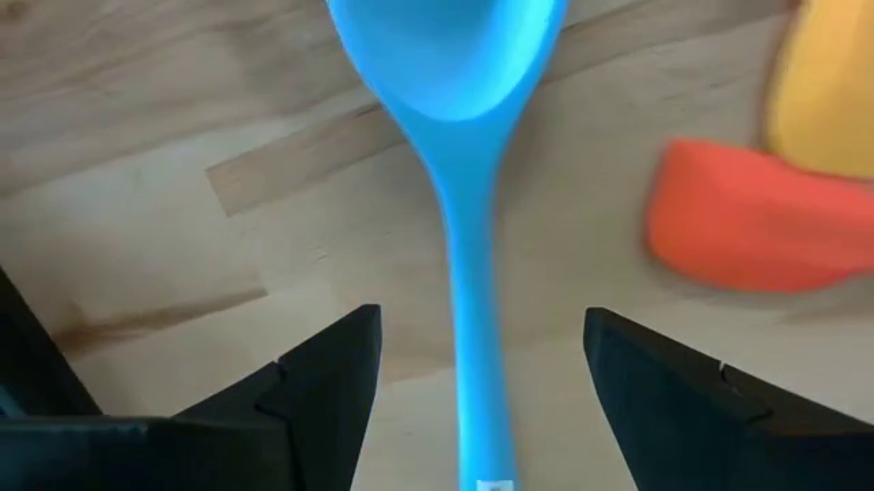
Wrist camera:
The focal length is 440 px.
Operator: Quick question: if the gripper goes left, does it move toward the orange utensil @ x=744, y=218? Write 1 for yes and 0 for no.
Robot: 0
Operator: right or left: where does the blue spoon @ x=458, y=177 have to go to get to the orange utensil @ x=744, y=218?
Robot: right
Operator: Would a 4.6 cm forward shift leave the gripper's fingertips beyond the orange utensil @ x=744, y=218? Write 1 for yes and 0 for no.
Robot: 1
